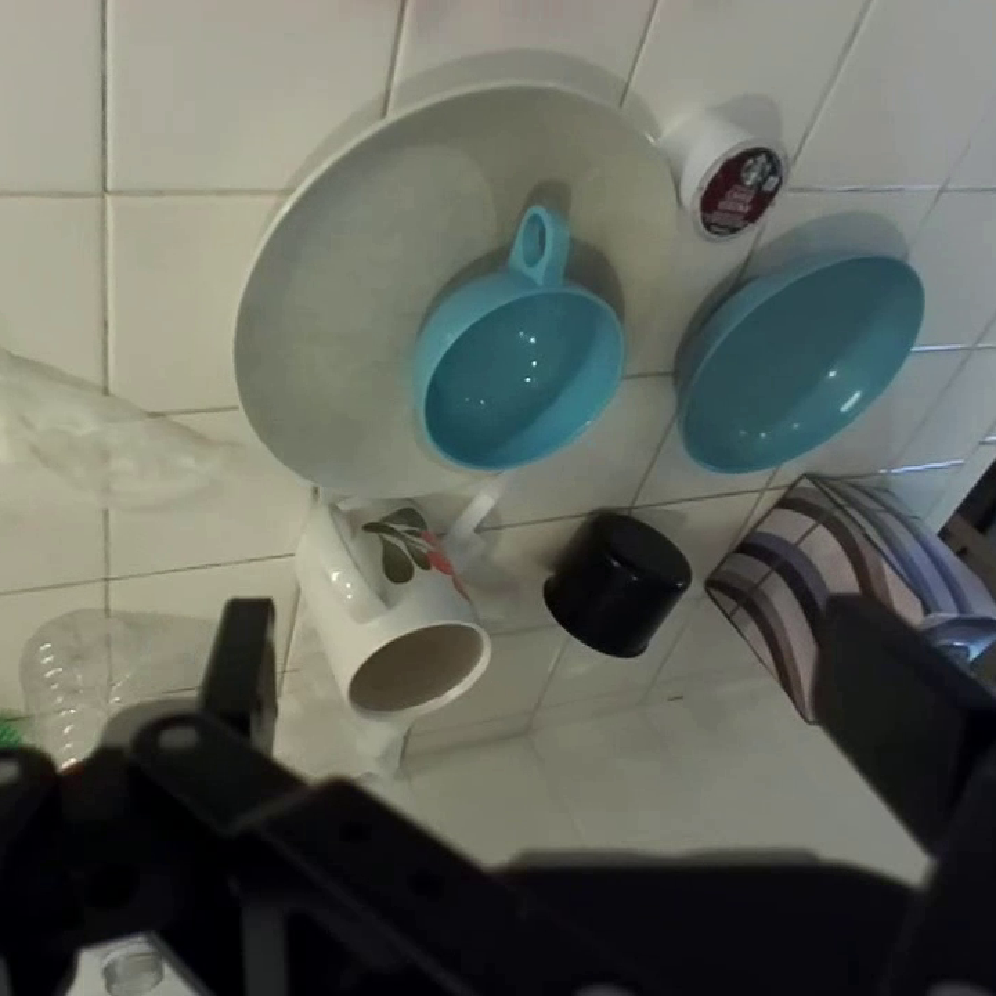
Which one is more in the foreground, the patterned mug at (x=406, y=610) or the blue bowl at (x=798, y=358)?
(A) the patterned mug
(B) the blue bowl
(A)

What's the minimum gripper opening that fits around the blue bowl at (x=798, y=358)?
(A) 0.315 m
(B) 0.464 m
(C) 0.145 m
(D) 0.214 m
(C)

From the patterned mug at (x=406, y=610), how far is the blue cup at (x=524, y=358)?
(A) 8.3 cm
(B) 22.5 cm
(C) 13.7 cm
(C)

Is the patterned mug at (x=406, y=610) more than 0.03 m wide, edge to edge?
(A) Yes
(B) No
(A)

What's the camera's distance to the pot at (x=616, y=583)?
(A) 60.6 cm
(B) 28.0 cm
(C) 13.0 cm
(A)

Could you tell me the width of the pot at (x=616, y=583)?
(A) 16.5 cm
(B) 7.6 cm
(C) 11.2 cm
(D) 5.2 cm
(B)

